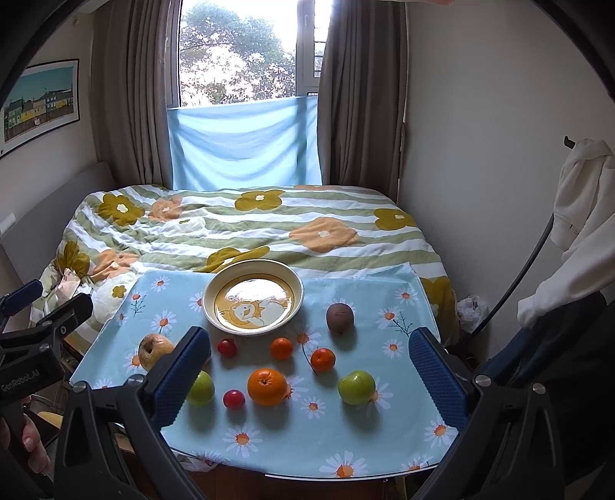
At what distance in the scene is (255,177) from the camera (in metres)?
1.619

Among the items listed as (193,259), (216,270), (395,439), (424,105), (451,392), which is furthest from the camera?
(424,105)

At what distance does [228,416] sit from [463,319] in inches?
33.75

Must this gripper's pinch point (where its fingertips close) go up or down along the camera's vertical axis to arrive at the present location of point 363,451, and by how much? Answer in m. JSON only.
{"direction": "down", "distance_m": 0.222}

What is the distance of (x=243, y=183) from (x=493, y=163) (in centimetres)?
156.3

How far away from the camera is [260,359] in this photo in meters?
0.365

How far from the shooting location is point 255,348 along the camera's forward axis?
0.382m

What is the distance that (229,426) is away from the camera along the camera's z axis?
0.268 metres

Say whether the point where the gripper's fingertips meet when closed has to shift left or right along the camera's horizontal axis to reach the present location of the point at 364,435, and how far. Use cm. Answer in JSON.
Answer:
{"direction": "right", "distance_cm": 7.8}

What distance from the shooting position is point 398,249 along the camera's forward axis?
2.868ft

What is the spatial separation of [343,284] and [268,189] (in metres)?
1.015

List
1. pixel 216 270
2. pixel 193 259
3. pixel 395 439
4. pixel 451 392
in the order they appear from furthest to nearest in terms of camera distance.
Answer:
pixel 193 259, pixel 216 270, pixel 395 439, pixel 451 392

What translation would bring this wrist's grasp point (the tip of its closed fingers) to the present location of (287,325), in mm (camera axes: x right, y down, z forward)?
(-39, 78, 294)

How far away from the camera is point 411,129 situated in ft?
3.883

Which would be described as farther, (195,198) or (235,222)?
(195,198)

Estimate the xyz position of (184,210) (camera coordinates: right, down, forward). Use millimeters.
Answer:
(-697, -297, 1175)

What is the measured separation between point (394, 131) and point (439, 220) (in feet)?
2.232

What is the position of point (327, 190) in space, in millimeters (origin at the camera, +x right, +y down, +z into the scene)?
(111, -425, 1335)

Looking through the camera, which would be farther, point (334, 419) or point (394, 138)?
point (394, 138)

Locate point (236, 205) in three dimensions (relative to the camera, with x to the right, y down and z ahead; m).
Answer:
(-0.382, -0.309, 1.199)

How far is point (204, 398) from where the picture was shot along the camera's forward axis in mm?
272

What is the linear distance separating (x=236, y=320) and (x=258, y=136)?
1.443 meters

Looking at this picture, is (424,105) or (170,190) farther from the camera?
(170,190)

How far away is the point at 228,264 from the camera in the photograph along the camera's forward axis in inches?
31.95

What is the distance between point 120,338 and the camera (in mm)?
361

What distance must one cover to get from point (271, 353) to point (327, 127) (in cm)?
140.2

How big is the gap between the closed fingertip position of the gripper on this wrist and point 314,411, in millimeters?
245
